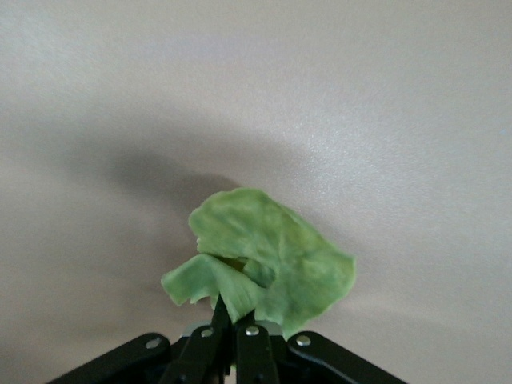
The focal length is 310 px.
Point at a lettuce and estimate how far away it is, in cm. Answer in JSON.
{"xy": [270, 266], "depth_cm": 14.5}
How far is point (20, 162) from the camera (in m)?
0.168
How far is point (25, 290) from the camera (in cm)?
17.6
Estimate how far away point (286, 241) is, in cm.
14.3
